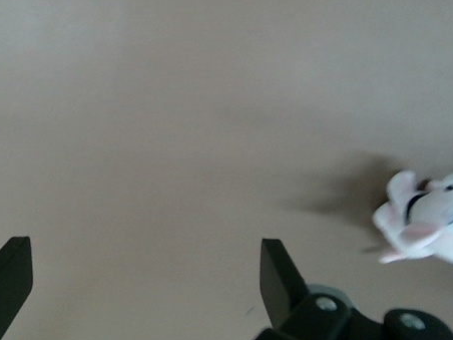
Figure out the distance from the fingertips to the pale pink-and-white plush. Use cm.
43.9cm.
